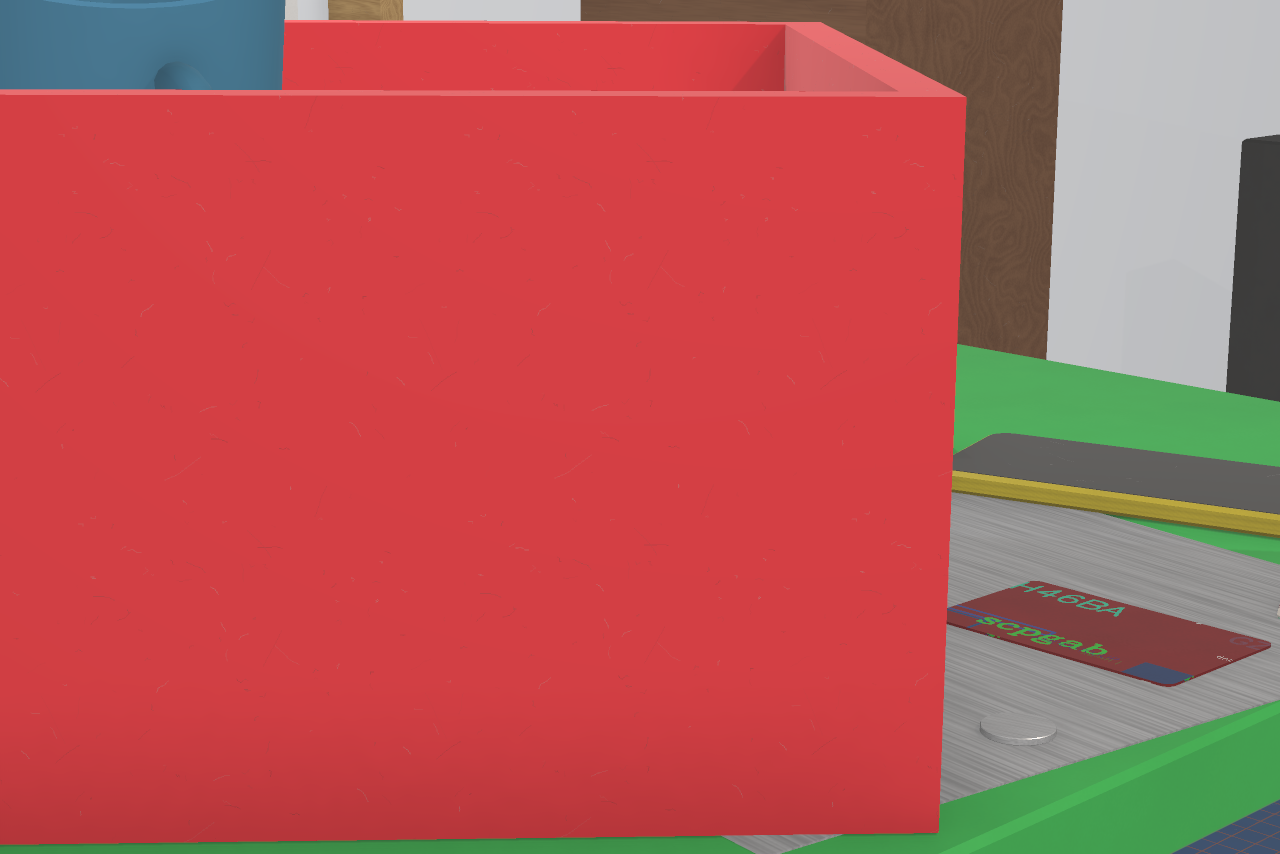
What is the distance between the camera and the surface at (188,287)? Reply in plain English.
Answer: The depth is 513 millimeters.
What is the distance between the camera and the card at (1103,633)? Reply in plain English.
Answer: The depth is 693 millimeters.
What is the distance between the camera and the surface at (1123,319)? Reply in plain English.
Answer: The depth is 4270 millimeters.
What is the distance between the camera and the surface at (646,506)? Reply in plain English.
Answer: The depth is 529 millimeters.
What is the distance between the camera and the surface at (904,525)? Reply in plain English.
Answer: The depth is 533 millimeters.
